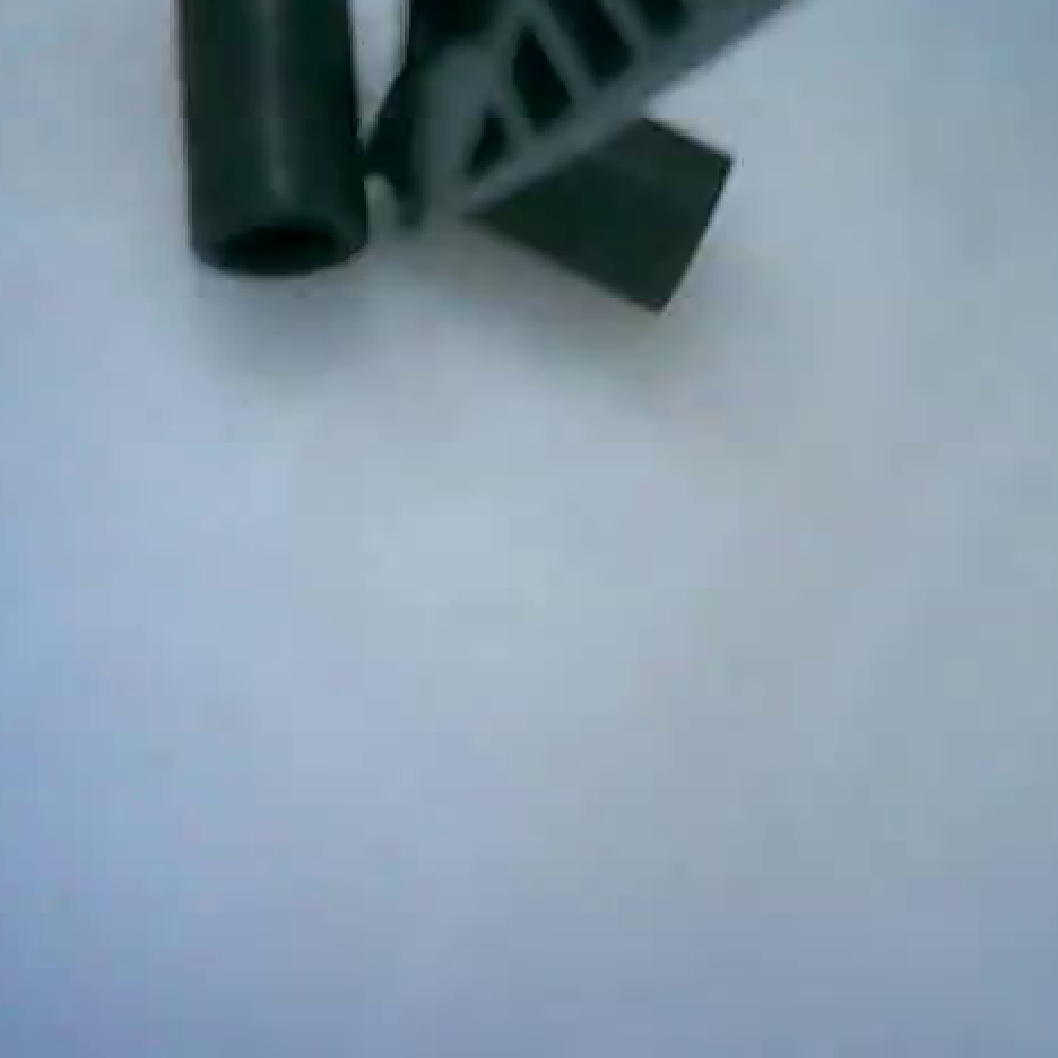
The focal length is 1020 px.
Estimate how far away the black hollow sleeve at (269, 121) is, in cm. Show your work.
Actual size ≈ 3.2 cm
Edge pixels: (185, 126), (354, 116)
Size in the image = √((354 − 185)² + (126 − 116)²) = 169 px
Distance from the camera = focal length × actual size ÷ size in the image = 1020 × 3.2 ÷ 169 = 19.3 cm
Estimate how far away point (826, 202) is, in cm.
25.3
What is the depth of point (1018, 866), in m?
0.277
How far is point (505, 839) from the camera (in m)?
0.268
